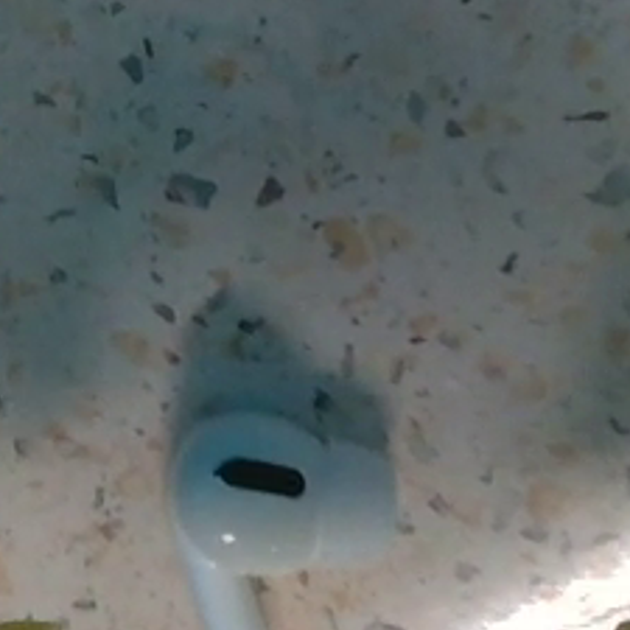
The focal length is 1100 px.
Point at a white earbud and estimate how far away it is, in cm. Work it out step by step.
Location: (270, 499)
Edge pixels: (183, 555), (373, 555)
Size in the image = 373 - 183 = 190 px
Actual size ≈ 1.8 cm
Depth = focal length · actual size / size in the image = 1100 · 1.8 / 190 = 10.4 cm
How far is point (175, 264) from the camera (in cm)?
10.8
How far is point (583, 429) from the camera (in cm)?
11.0
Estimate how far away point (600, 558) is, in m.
0.114
